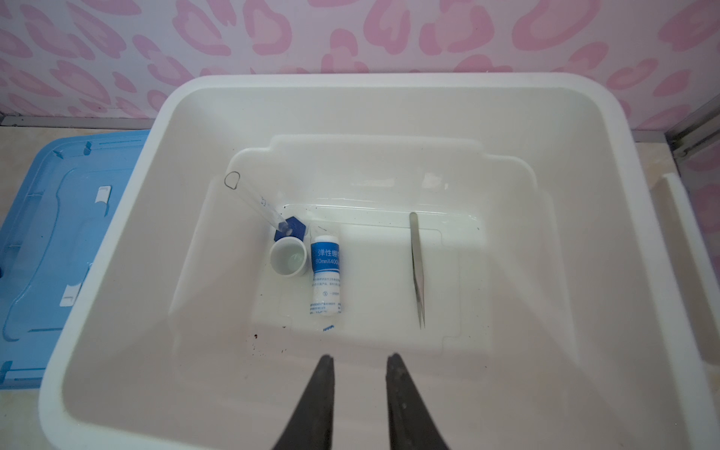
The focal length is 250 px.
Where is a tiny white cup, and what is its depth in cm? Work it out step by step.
Position in the image: (288, 250)
Endpoints: (269, 258), (307, 255)
Apparent span = sqrt((307 - 269)^2 + (258 - 255)^2) = 38 px
Real span: about 4.3 cm
Depth = focal length * real span / apparent span = 250 * 4.3 / 38 = 28.3 cm
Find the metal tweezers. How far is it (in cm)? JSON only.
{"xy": [418, 278], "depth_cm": 30.1}
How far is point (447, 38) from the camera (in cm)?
28.3
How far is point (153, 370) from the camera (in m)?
0.18
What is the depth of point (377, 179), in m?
0.28
